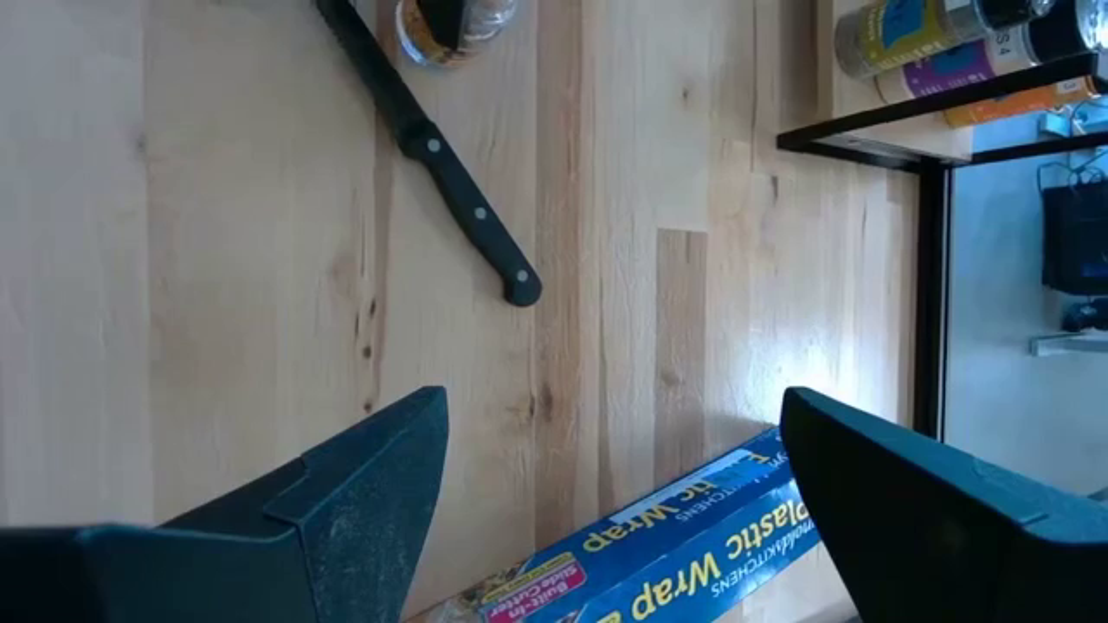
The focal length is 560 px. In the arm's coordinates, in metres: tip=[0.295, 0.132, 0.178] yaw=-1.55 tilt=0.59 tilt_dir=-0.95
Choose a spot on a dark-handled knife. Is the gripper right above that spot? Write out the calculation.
Dark-handled knife: at (421, 141)
Going straight down, the gripper lands at: (397, 337)
Offset right in the image ~ 0.010 m
Offset up in the image ~ 0.094 m
Image right, in the arm's axes = (cos(yaw), sin(yaw)) = (cos(-1.55), sin(-1.55)) = (0.021, -1.000)
Image up, in the arm's axes = (-sin(yaw), cos(yaw)) = (1.000, 0.021)
Move = offset right * image right + offset up * image up = 0.010 * (0.021, -1.000) + 0.094 * (1.000, 0.021) = (0.094, -0.008) m
Goal = tip + move = (0.295, 0.132) + (0.094, -0.008) = (0.389, 0.124) m
Length of the move = sqrt(0.094**2 + (-0.008)**2) = 0.094 m
Lined up (within 0.02 m)? 0.094 >= 0.02, so no
